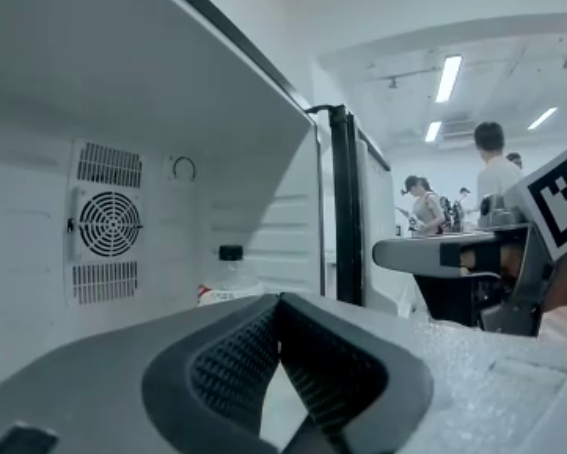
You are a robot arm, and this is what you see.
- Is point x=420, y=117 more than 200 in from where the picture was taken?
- no
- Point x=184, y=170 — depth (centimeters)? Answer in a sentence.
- The z-distance from the camera to point x=184, y=170 is 37.4 cm.
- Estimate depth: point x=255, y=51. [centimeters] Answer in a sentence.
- Looking through the camera, point x=255, y=51 is about 18.9 cm away.
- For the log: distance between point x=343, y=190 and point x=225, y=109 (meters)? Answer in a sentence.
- The vector from point x=343, y=190 to point x=225, y=109 has a length of 0.196 m.
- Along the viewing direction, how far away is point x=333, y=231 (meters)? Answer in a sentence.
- In camera coordinates, point x=333, y=231 has a depth of 0.351 m.
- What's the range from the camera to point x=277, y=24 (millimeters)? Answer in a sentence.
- Measured from the camera, point x=277, y=24 is 1244 mm away.
